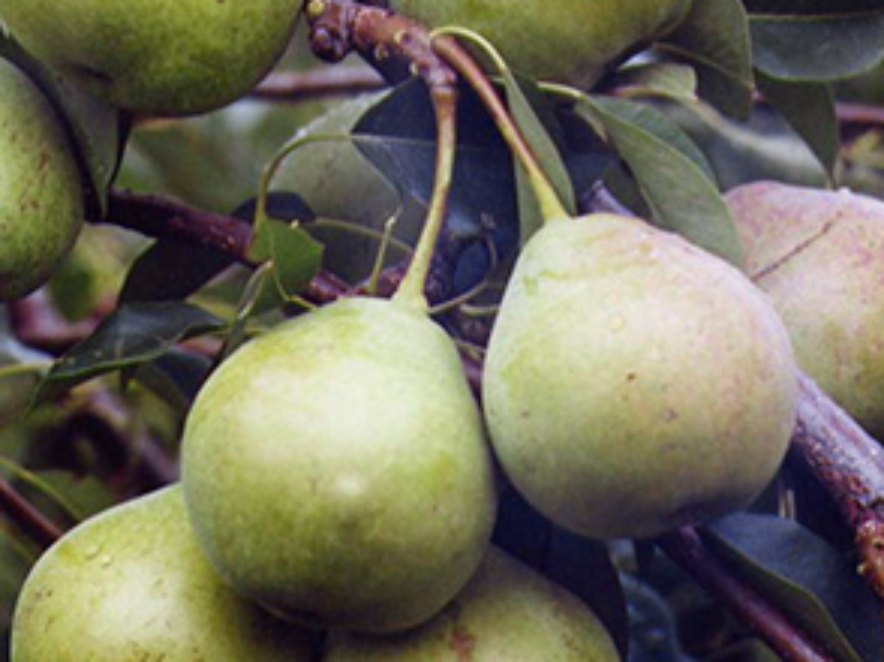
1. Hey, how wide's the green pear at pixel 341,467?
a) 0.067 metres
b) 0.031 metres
a)
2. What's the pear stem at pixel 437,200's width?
0.004 metres
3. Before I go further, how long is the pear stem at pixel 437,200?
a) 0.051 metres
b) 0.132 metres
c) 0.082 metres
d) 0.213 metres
a)
